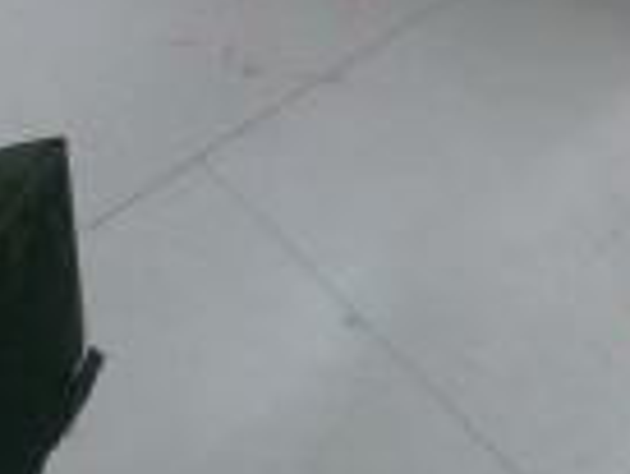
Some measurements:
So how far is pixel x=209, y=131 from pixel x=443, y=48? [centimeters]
Approx. 5.2 centimeters
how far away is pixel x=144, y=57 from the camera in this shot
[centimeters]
Approx. 19.7 centimeters
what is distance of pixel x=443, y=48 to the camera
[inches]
Approx. 8.1 inches
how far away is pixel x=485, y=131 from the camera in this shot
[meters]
Approx. 0.194 meters
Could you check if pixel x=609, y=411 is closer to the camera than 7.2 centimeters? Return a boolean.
False
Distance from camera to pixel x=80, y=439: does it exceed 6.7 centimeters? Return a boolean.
True
